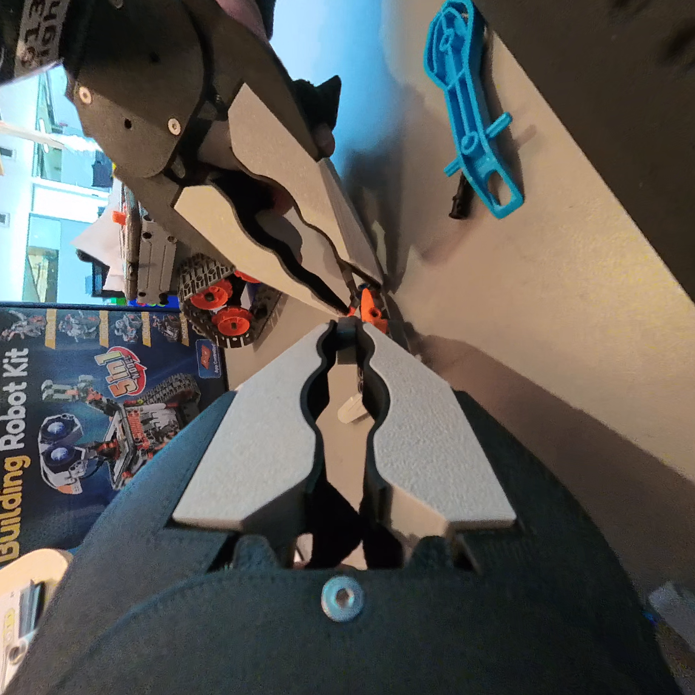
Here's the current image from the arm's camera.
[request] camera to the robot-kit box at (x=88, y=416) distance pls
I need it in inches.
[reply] 14.1 in
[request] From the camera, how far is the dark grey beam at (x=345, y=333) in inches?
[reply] 5.4 in
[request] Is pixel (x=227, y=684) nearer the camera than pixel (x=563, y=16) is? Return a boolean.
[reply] true
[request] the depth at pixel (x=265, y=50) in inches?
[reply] 5.4 in
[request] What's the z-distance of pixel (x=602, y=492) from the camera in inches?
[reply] 4.2 in
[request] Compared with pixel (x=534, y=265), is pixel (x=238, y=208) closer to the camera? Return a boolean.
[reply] false
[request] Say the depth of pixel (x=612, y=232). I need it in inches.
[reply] 4.2 in
